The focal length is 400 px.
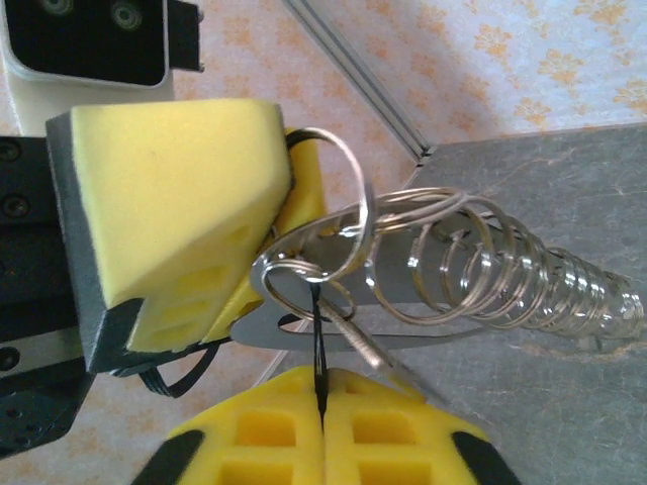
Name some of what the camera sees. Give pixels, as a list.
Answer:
- key [350,336]
- keyring [346,193]
- flat grey plate [445,327]

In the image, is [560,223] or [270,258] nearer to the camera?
[270,258]

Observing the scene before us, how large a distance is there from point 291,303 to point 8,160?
8.2 cm

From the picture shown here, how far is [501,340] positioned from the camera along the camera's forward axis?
0.42 meters

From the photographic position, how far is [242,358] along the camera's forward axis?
778 millimetres

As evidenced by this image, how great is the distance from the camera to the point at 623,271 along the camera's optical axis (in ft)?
1.25

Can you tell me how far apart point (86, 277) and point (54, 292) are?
0.154 ft

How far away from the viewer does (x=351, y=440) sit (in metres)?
0.06

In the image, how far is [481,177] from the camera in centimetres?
62.5

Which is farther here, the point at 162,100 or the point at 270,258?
the point at 162,100

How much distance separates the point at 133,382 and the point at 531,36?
0.81 metres

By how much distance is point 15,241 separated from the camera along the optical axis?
0.10m

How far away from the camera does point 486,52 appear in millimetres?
549

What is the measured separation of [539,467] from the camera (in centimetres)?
32.8

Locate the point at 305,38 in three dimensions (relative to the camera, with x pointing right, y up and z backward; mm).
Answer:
(-40, 369, -724)

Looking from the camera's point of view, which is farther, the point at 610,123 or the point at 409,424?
the point at 610,123

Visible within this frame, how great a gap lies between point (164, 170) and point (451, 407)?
43.3cm

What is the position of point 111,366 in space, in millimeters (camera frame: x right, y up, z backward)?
(-49, -29, -90)
